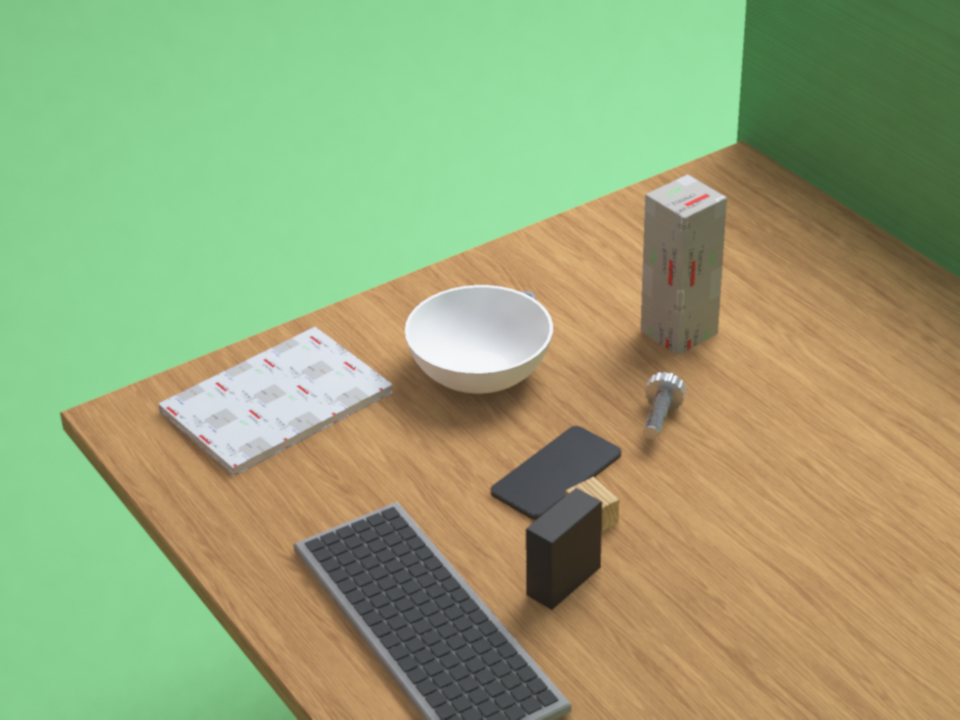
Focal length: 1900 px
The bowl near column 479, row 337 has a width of 0.17 meters.
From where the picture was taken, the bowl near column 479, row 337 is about 2.38 meters away.
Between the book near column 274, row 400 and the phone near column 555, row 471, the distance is 0.36 meters.
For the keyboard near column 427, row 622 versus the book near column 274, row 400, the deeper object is the book.
